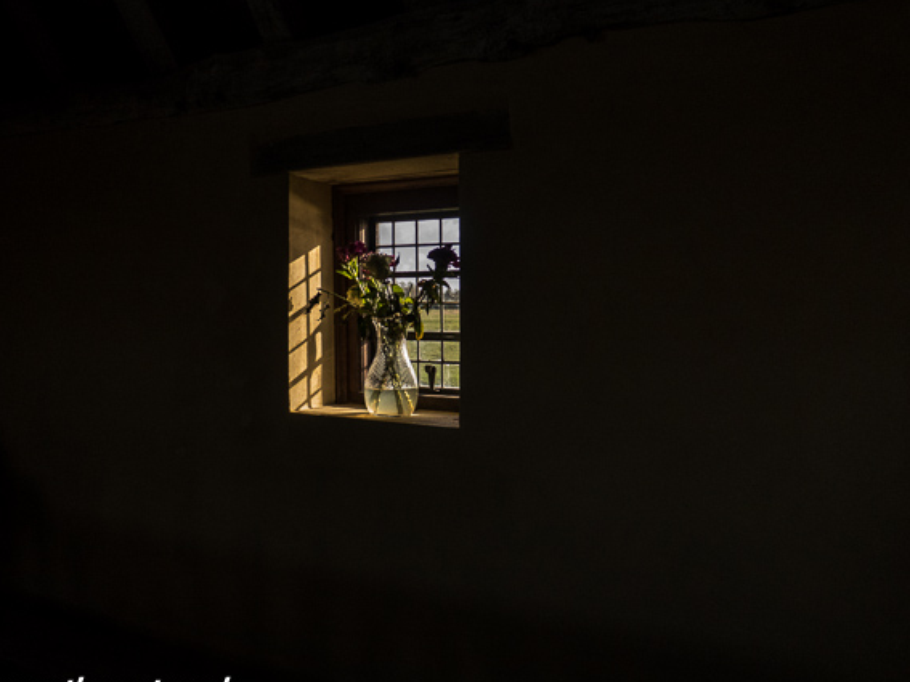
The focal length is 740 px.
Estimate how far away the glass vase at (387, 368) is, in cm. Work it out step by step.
Opposite edges: (378, 321), (371, 413)
Real span ≈ 35.6 cm
Apparent span = sqrt((378 - 371)^2 + (413 - 321)^2) = 92 px
Distance = focal length * real span / apparent span = 740 * 35.6 / 92 = 286.3 cm
